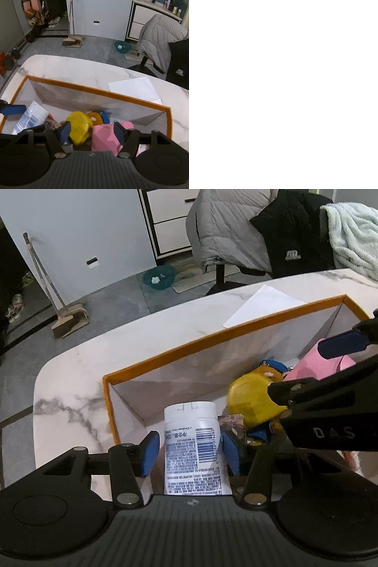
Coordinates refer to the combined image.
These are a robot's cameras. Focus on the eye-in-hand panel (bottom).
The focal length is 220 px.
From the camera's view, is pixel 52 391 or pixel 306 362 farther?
pixel 52 391

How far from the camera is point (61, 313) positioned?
1.34 metres

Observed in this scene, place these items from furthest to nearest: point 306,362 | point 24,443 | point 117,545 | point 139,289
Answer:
point 139,289 → point 24,443 → point 306,362 → point 117,545

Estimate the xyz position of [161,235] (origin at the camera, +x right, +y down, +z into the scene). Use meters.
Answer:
(-0.194, -0.999, 1.287)

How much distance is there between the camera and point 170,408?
0.15 m

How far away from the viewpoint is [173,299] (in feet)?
4.35

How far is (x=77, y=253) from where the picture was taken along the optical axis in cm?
113.5

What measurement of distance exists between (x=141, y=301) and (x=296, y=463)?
1.43 m

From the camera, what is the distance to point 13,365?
131.8 cm

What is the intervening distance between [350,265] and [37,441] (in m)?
0.75

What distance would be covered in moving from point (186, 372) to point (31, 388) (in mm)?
1420

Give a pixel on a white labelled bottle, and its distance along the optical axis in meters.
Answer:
(192, 445), 0.140 meters

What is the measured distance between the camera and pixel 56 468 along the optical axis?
7.4 cm

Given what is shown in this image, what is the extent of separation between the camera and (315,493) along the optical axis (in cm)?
5.5

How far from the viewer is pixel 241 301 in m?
0.34

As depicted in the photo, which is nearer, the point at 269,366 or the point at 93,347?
the point at 269,366

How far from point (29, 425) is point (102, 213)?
137.1cm

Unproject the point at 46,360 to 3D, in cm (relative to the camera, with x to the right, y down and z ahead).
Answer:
(-98.2, -13.1, 126.4)
